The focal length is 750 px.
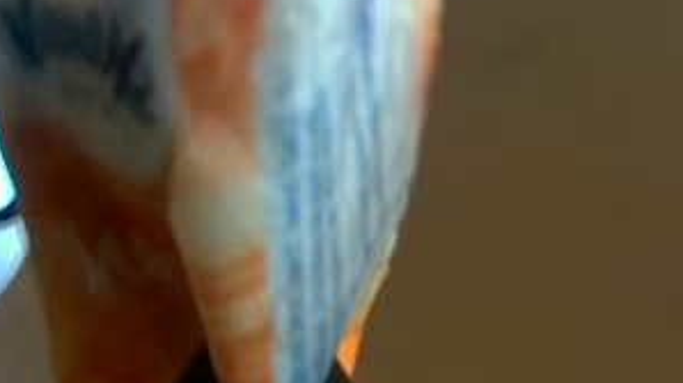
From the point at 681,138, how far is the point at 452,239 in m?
0.11

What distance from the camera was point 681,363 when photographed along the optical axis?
37.4cm

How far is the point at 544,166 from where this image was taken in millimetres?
309

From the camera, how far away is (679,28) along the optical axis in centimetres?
25.2

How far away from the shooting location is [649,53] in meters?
0.26

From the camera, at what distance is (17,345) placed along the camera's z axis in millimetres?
274

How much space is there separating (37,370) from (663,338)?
276mm

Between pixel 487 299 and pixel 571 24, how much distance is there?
162mm

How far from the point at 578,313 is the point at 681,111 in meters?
0.13

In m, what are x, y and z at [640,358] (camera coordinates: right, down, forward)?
(0.143, 0.079, 0.380)

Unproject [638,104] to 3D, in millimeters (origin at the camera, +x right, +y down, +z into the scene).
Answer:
(107, -32, 277)

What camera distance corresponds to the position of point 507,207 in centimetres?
33.0

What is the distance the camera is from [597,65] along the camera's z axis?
26.9 centimetres

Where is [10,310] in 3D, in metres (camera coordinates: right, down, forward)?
(-0.124, 0.045, 0.274)

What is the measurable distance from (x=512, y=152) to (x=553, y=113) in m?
0.03

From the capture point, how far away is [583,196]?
315mm

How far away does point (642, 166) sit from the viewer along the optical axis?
0.973 feet
